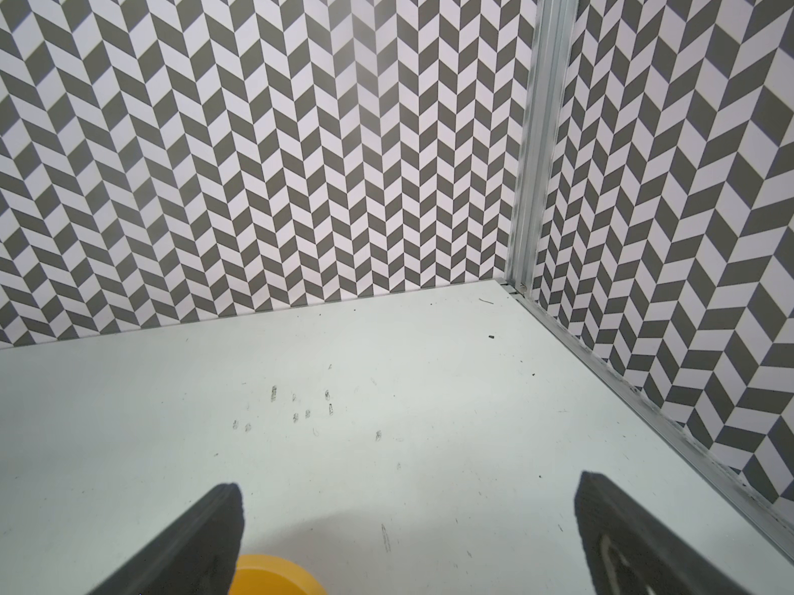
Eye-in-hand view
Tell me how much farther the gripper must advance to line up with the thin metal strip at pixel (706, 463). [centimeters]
12.8
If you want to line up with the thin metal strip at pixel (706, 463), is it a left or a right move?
right
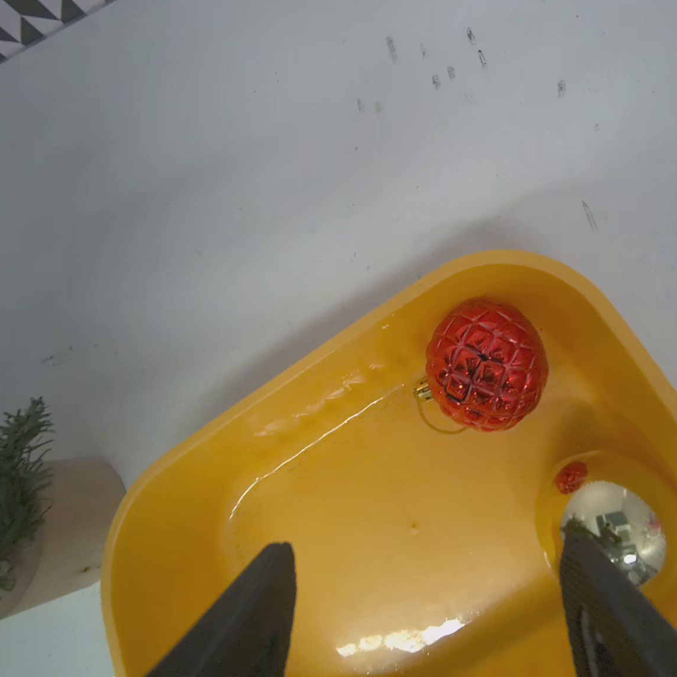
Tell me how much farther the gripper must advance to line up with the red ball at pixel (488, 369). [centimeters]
8.1
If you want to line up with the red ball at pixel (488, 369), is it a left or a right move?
right
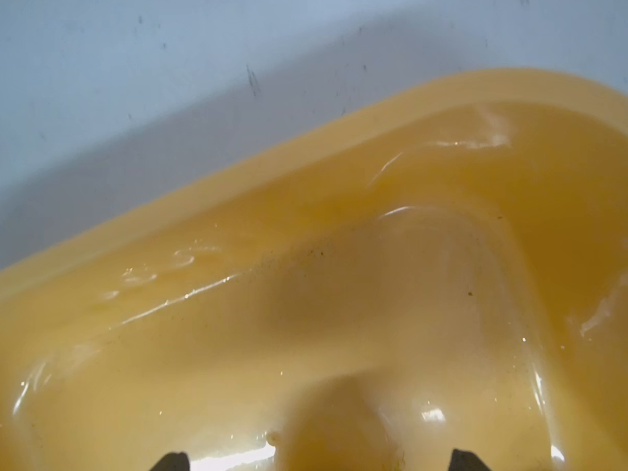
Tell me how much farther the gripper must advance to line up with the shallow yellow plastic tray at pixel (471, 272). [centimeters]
5.4
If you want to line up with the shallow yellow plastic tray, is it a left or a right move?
right
